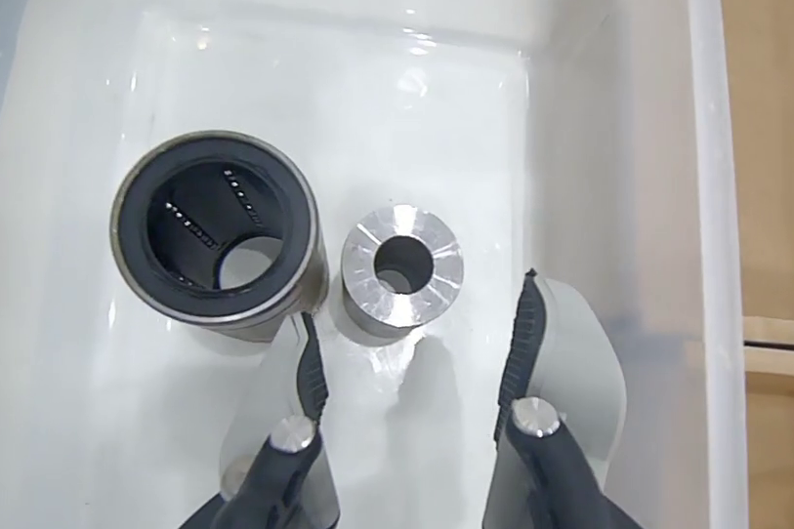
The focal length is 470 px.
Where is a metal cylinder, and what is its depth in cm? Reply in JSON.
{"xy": [215, 231], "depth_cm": 16.0}
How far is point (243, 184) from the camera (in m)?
0.14
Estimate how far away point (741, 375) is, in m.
0.11
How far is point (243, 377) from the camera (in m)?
0.18
